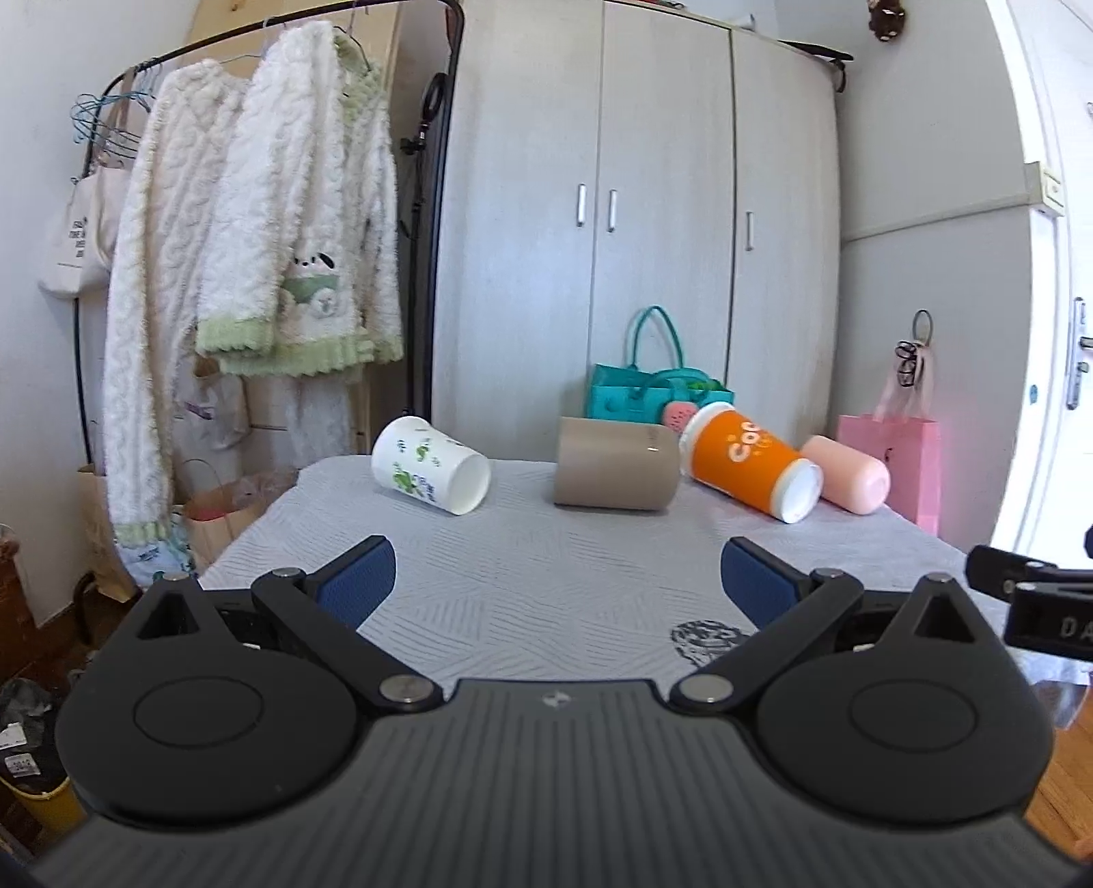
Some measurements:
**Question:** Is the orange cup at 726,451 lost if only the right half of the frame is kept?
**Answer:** no

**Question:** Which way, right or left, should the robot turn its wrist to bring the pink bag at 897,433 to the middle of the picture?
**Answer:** right

